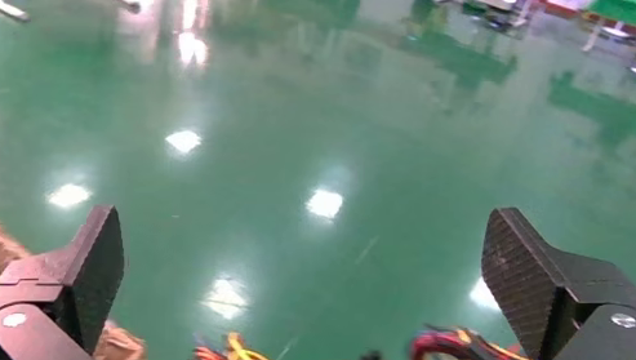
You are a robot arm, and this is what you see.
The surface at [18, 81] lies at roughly 256.9 cm from the camera.
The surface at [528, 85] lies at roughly 410.2 cm from the camera.
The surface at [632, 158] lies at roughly 342.3 cm from the camera.
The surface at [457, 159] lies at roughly 288.7 cm from the camera.
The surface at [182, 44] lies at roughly 344.7 cm from the camera.
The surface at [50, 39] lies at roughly 308.2 cm from the camera.
